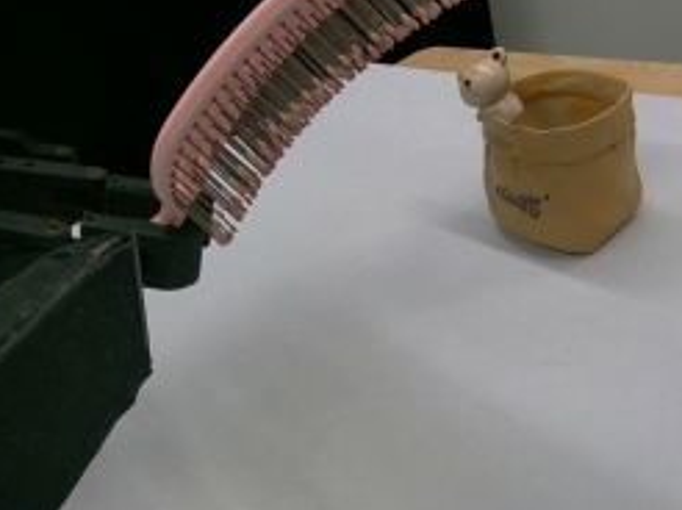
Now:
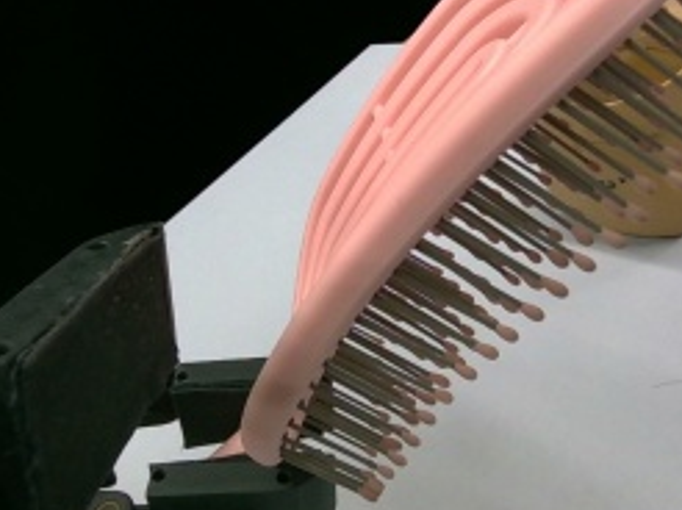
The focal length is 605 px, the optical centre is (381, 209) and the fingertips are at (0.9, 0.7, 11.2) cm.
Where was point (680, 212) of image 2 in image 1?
[589, 230]
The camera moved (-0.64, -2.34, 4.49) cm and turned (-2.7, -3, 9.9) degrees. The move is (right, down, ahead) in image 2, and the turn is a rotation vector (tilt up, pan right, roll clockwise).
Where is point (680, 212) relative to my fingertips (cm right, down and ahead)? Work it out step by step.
In image 1: (589, 230)
Lens distortion: small
With the camera's turn undone = (589, 230) rotated by (2.7, 3, -9.9) degrees = (623, 162)
Parallax in x = 623 - 680 = -57 px
Pixels from centre = 623 - 381 = 242 px
Depth = (focal length * move right - pixels from centre * move ahead) / parallax = (605 * (-0.64) - 242 * 4.49) / (-57) = (-387.2 - 1086.58) / (-57) = -1473.78 / (-57) = 25.9 cm
Right of the camera = (x - centre x) * depth / focal length = (680 - 381) * 25.9 / 605 = 12.8 cm
Down from the camera = (y - centre y) * depth / focal length = (212 - 209) * 25.9 / 605 = 0.1 cm
From the fingertips = (right, down, depth) - fingertips = (12.8, 0.1, 25.9) - (0.9, 0.7, 11.2) = (11.9, -0.6, 14.7) cm
Between the fingers? no
